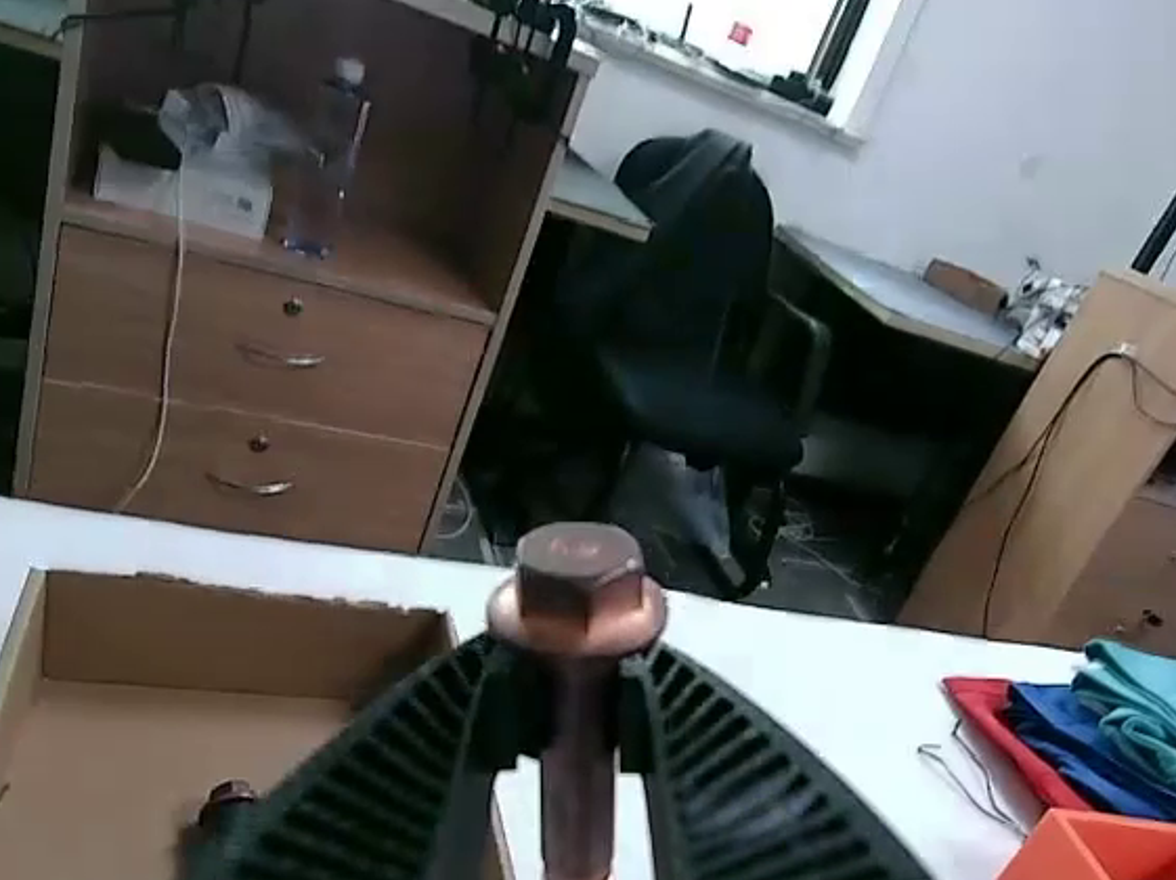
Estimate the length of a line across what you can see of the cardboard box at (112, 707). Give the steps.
Physical size ≈ 9.8 cm
Opposite edges: (20, 602), (197, 804)
Size in the image = √((197 - 20)² + (804 - 602)²) = 269 px
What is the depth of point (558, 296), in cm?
215.8
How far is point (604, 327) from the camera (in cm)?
212.3
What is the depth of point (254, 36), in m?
1.614
